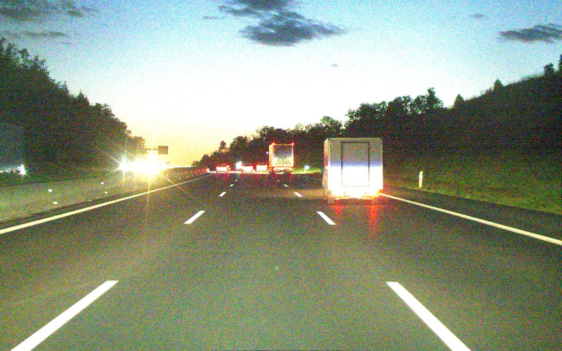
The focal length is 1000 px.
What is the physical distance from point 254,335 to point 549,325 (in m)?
2.85

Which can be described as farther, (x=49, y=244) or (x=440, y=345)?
(x=49, y=244)

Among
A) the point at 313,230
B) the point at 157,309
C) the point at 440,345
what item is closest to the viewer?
the point at 440,345

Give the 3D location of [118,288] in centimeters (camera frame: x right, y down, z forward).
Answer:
(-191, 138, 1195)

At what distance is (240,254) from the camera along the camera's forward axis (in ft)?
53.6

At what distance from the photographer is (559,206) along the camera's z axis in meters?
32.2

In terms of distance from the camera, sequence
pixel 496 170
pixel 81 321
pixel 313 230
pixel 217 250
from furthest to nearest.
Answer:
pixel 496 170 → pixel 313 230 → pixel 217 250 → pixel 81 321

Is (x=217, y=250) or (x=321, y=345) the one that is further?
(x=217, y=250)

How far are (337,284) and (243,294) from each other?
4.60ft

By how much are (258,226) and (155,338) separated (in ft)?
47.7

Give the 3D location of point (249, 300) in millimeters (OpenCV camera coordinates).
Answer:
(-323, 1397, 10939)

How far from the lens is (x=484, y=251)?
17037mm

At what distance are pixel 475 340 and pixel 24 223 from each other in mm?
16394

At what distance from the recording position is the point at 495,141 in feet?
243

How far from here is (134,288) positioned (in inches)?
469

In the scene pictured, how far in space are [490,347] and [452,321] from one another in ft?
4.54

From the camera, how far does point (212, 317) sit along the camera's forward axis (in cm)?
986

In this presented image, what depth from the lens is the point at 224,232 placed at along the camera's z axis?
21234 millimetres

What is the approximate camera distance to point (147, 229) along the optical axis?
2198 centimetres

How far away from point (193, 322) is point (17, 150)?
64.5 m

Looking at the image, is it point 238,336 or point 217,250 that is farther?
point 217,250

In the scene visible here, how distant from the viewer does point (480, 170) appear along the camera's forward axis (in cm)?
6201

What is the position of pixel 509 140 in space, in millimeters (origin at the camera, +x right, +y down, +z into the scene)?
(16219, -2174, 70668)
